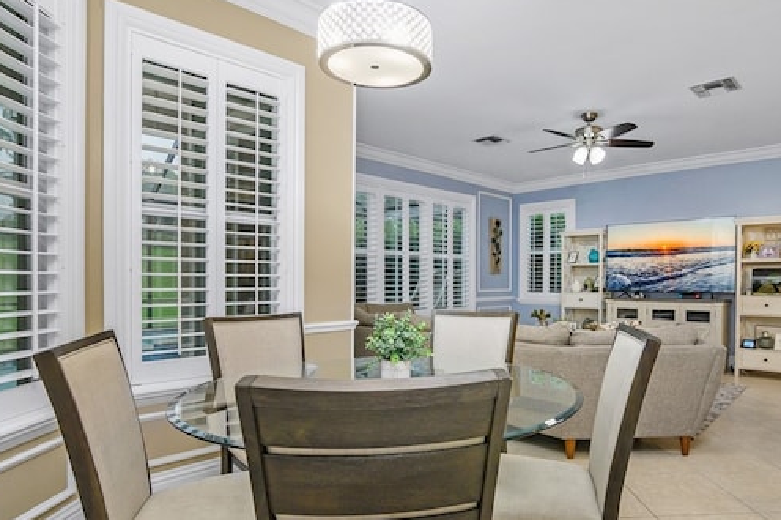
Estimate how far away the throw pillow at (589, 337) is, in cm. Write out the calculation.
Opposite edges: (570, 338), (614, 338)
Real size: about 28.6 cm
Apparent size = 614 - 570 = 44 px
Focal length: about 510 px
Depth = focal length * real size / apparent size = 510 * 28.6 / 44 = 331.5 cm
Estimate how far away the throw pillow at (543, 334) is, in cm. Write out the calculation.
Opposite edges: (516, 333), (570, 335)
Real size: about 35.8 cm
Apparent size = sqrt((570 - 516)^2 + (335 - 333)^2) = 54 px
Depth = focal length * real size / apparent size = 510 * 35.8 / 54 = 338.1 cm
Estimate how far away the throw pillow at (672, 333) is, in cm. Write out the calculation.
Opposite edges: (645, 331), (697, 332)
Real size: about 34.7 cm
Apparent size = sqrt((697 - 645)^2 + (332 - 331)^2) = 52 px
Depth = focal length * real size / apparent size = 510 * 34.7 / 52 = 340.3 cm
